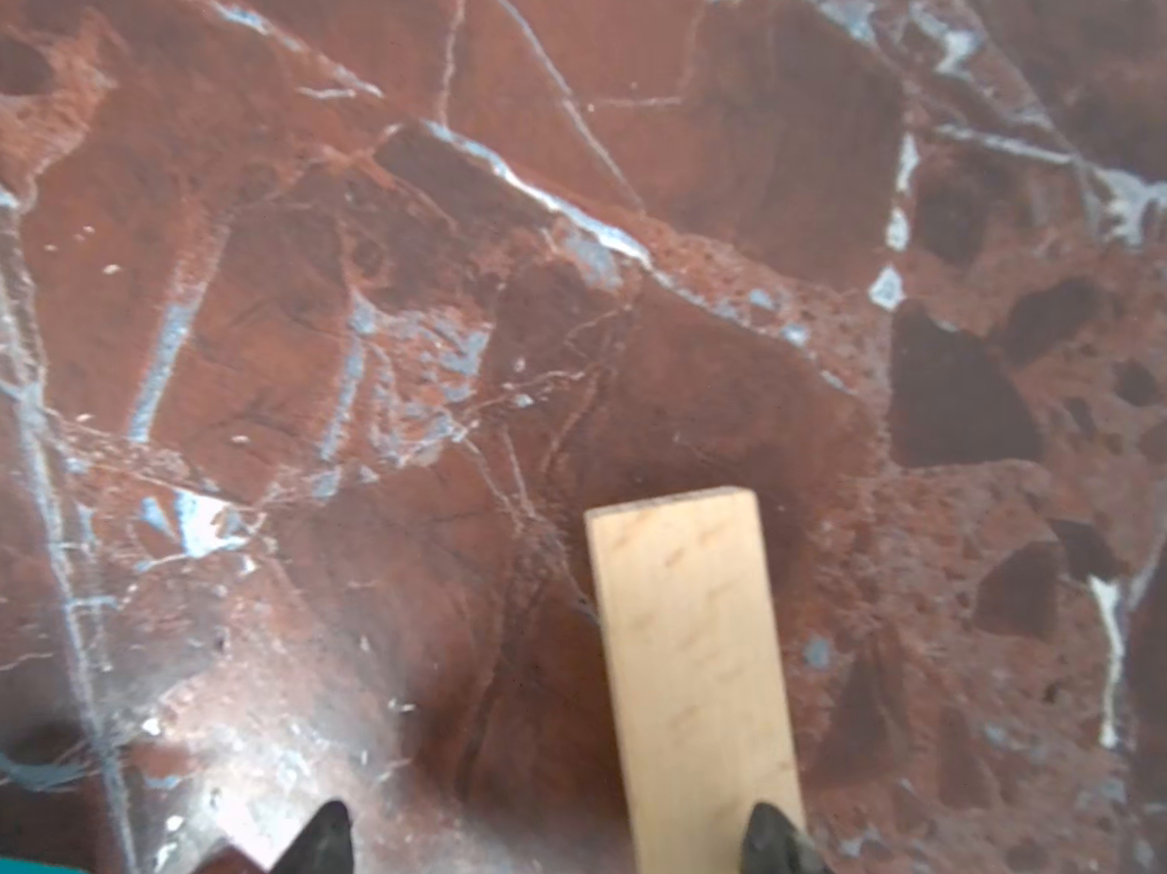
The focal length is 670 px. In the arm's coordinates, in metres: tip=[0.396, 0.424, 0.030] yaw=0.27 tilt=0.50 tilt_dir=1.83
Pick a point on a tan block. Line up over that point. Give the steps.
Tan block: pixel (693, 677)
Going straight down, the gripper lands at: (532, 778)
Gap right in the image ≈ 0.024 m
Gap up in the image ≈ 0.019 m
Image right, in the arm's axes = (cos(yaw), sin(yaw)) = (cos(0.27), sin(0.27)) = (0.964, 0.267)
Image up, in the arm's axes = (-sin(yaw), cos(yaw)) = (-0.267, 0.964)
Move = gap right × image right + gap up × image up = 0.024 × (0.964, 0.267) + 0.019 × (-0.267, 0.964) = (0.018, 0.025) m
Goal = tip + move = (0.396, 0.424) + (0.018, 0.025) = (0.414, 0.449) m
Length of the move = √(0.018² + 0.025²) = 0.031 m
Lined up to begin with (within 0.02 m)? 0.031 ≥ 0.02, so no
